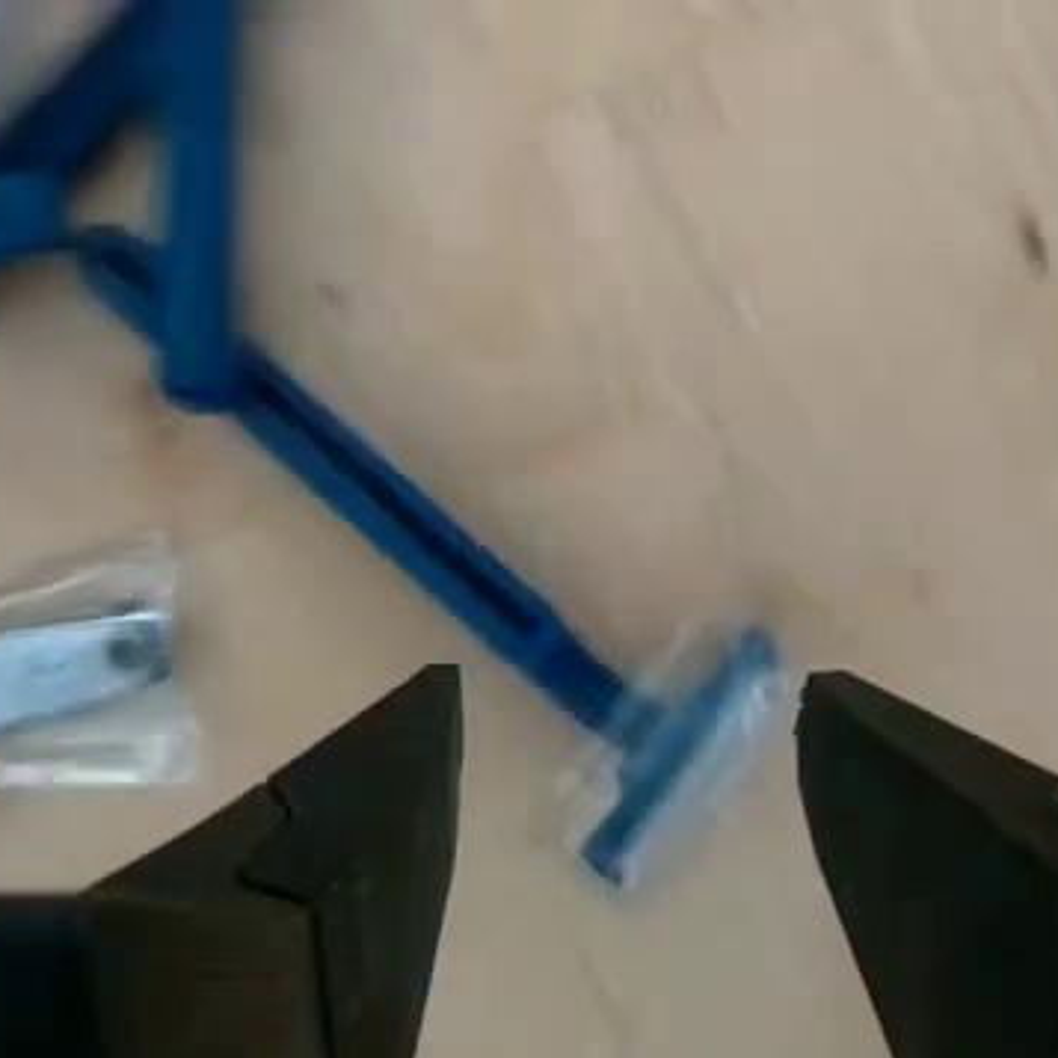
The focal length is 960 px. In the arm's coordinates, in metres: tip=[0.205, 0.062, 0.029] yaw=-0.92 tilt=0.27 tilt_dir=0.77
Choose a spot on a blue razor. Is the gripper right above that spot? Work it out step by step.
Blue razor: pixel (440, 579)
Where the gripper would land: (609, 635)
Error right in the image ≈ -0.025 m
Error up in the image ≈ 0.009 m
Image right, in the arm's axes = (cos(yaw), sin(yaw)) = (cos(-0.92), sin(-0.92)) = (0.606, -0.796)
Image up, in the arm's axes = (-sin(yaw), cos(yaw)) = (0.796, 0.606)
Move = error right · image right + error up · image up = -0.025 · (0.606, -0.796) + 0.009 · (0.796, 0.606) = (-0.008, 0.025) m
Goal = tip + move = (0.205, 0.062) + (-0.008, 0.025) = (0.197, 0.087) m
Distance to move = √((-0.008)² + 0.025²) = 0.026 m
Lined up (within 0.02 m)? 0.026 ≥ 0.02, so no
